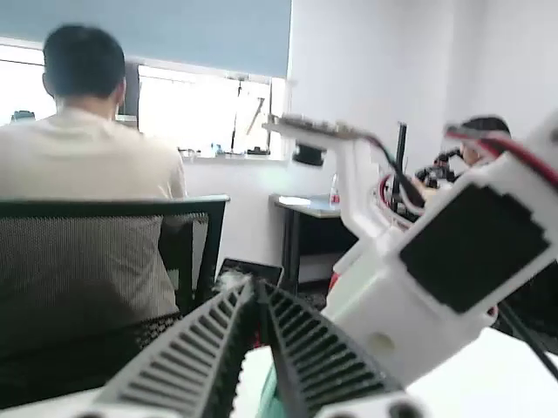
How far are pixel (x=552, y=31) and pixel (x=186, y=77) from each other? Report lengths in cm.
246
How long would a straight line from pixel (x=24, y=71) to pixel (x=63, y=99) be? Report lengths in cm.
154
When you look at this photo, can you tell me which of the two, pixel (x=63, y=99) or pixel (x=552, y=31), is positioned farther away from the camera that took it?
pixel (x=552, y=31)
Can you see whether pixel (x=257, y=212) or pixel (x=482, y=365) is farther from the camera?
pixel (x=257, y=212)
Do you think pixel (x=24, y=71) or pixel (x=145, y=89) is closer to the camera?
pixel (x=24, y=71)
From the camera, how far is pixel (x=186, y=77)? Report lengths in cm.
254
